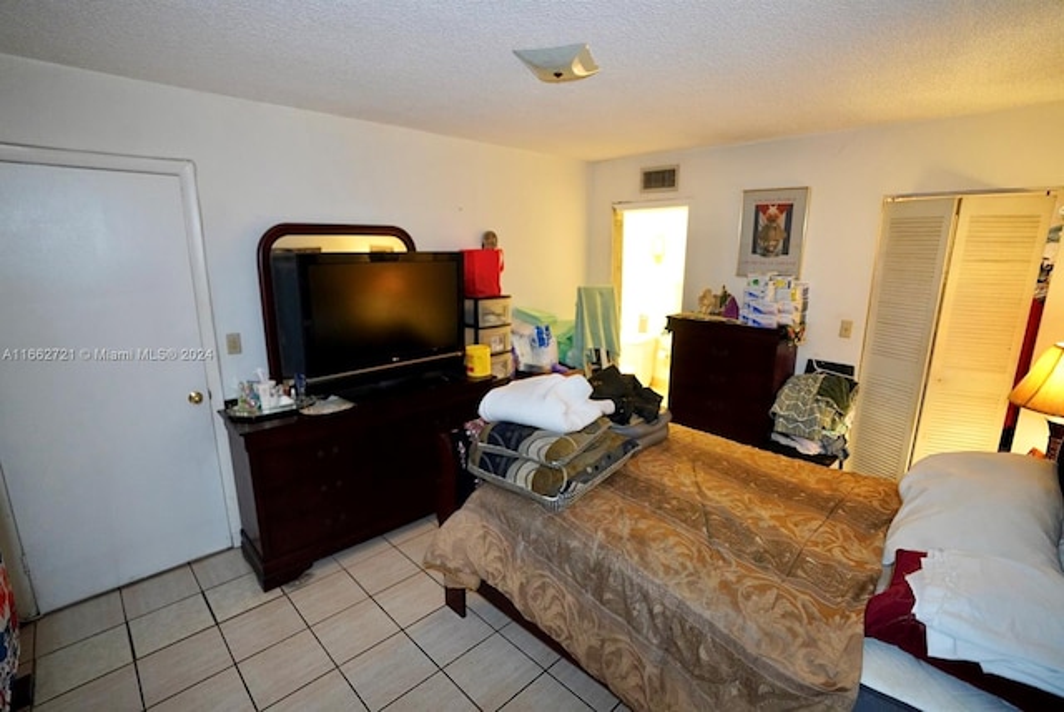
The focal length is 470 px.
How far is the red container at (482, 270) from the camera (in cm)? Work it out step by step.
Opposite edges: (482, 248), (482, 298)
Physical size ≈ 32.8 cm
Size in the image = 298 - 248 = 50 px
Distance = focal length * physical size / size in the image = 470 * 32.8 / 50 = 308.3 cm
